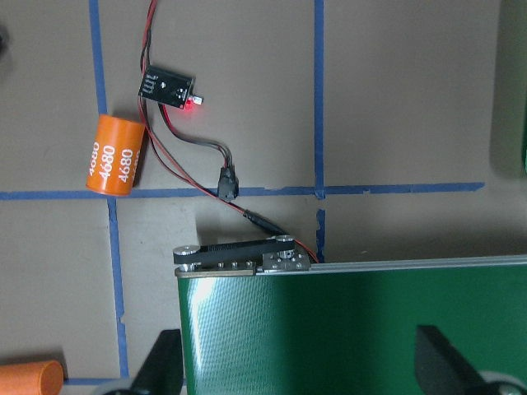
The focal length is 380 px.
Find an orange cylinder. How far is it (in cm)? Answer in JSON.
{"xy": [114, 160], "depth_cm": 40.2}
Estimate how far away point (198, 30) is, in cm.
41.6
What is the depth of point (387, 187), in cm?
43.9
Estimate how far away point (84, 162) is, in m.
0.44
